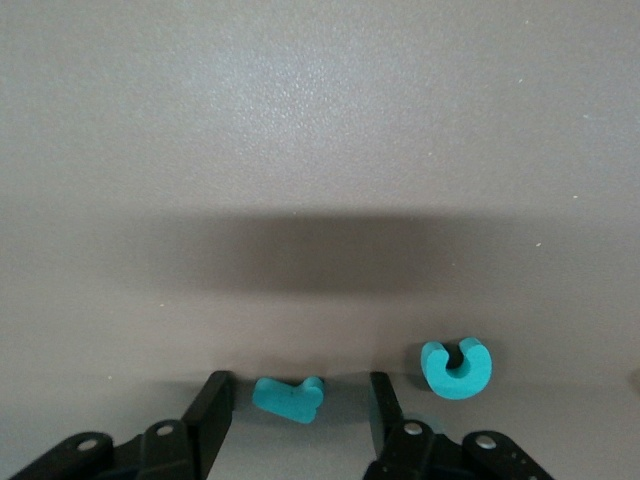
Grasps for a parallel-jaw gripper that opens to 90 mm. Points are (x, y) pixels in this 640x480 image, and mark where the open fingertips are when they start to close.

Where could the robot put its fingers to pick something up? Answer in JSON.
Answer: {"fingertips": [[393, 373], [513, 359]]}

